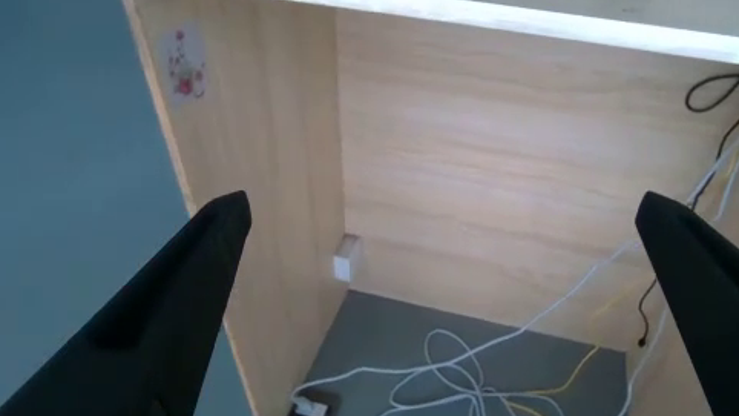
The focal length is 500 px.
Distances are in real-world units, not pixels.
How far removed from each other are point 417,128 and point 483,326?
55.7 centimetres

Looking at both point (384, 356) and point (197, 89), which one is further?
point (384, 356)

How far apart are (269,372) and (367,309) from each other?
380 mm

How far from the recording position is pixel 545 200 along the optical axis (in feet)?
3.339

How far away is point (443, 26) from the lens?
876 millimetres

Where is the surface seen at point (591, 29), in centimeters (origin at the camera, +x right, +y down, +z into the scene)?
(15.9, -12.8, 35.7)

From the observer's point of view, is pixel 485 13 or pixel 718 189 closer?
pixel 485 13

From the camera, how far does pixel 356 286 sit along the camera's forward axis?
1.350 metres

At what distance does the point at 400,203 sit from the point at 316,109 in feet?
1.015

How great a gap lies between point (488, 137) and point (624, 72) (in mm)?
261

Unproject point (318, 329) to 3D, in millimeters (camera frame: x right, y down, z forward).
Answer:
(-119, 287, 1205)

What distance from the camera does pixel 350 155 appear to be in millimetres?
1096

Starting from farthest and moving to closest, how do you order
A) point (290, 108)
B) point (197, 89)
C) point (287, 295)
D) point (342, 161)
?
point (342, 161)
point (287, 295)
point (290, 108)
point (197, 89)

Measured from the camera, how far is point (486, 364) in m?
1.187

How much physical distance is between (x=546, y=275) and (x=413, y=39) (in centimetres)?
60.6

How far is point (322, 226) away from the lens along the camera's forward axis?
3.555ft

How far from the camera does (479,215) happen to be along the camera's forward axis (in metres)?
1.093

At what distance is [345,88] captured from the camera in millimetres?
998

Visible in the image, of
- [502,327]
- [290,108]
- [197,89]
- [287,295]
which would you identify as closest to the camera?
[197,89]

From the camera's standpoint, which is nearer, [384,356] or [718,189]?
[718,189]

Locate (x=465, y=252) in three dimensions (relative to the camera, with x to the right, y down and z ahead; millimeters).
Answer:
(224, 104, 1168)

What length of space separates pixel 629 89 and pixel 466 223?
16.81 inches

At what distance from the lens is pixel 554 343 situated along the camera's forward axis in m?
1.212
